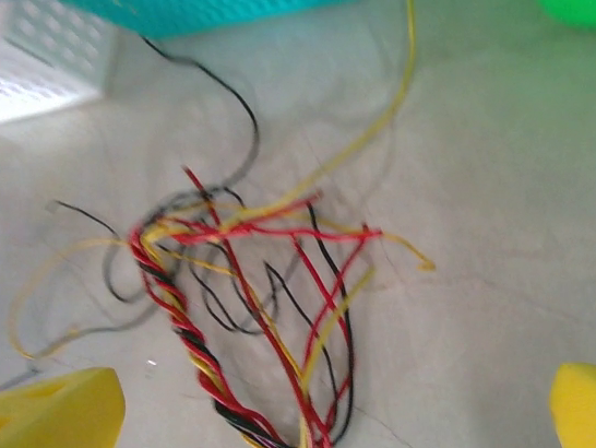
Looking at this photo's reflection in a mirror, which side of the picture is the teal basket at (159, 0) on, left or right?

right

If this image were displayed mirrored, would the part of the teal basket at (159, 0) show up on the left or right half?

right

